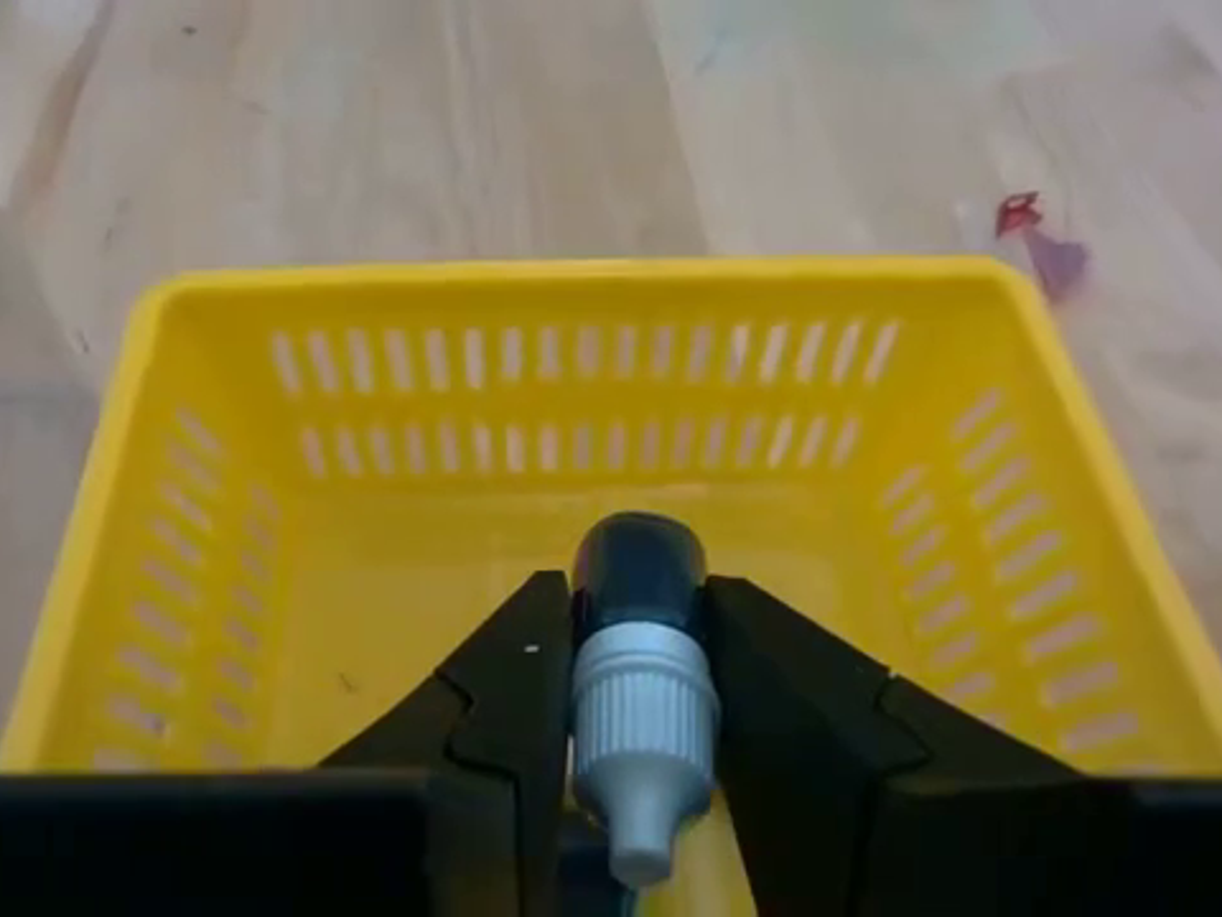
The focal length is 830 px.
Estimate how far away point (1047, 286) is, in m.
0.222
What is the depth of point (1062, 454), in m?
0.128
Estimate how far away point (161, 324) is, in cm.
13.5
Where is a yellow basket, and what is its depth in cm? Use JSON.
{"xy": [380, 424], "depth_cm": 16.5}
